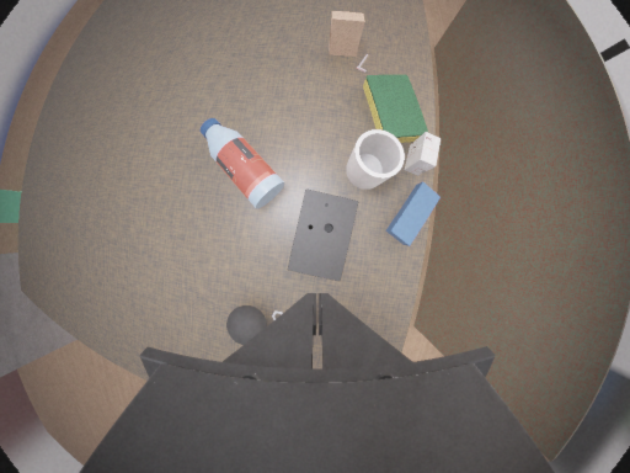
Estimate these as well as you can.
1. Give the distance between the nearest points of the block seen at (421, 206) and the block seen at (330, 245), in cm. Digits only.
5
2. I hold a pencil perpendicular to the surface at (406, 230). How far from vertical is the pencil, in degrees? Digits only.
0
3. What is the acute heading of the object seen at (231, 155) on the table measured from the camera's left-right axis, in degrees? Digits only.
48
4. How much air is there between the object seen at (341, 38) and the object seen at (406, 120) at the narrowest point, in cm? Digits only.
7
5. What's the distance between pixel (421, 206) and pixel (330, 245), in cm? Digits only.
14
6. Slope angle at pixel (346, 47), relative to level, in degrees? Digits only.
90
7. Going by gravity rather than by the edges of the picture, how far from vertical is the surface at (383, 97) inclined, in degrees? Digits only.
90
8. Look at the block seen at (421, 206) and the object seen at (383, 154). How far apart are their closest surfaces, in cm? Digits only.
5
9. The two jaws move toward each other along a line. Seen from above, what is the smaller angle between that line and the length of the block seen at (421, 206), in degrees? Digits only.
54
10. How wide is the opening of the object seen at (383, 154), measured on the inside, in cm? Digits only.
5
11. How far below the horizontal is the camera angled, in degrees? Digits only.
88
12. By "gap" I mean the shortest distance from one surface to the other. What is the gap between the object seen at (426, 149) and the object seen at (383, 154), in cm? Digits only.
3
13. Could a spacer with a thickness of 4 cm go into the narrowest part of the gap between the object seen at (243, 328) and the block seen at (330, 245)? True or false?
true
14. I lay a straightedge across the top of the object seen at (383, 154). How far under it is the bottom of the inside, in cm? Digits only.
7
